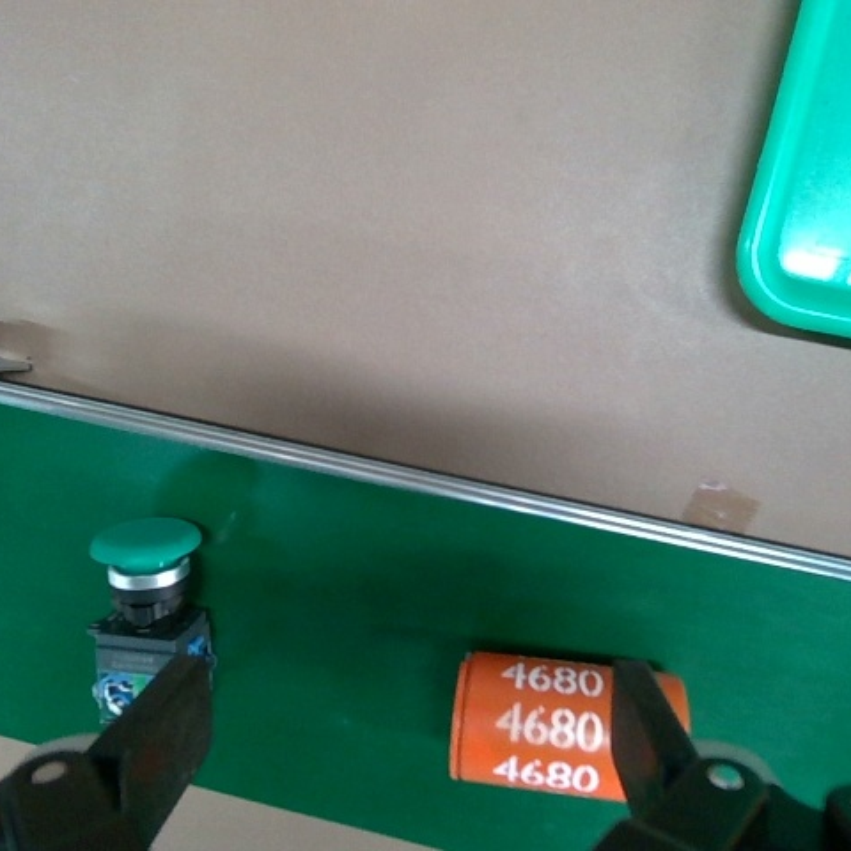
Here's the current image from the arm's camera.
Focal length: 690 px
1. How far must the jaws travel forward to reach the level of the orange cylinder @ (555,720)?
approximately 6.9 cm
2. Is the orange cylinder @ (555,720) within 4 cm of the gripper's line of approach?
no
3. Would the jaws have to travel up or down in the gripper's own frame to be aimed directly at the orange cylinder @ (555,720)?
down
